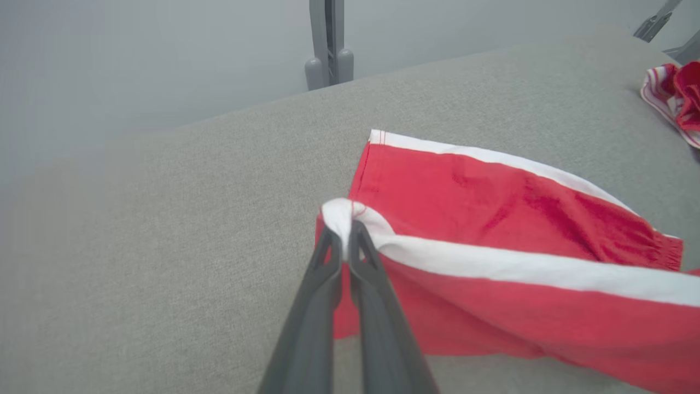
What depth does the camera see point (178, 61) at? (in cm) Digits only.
50.2
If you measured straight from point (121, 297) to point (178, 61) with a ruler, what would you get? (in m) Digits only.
0.472
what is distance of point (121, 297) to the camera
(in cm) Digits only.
23.0
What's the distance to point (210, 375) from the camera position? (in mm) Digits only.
201
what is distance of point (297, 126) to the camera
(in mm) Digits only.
326
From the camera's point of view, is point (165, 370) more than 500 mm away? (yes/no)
no
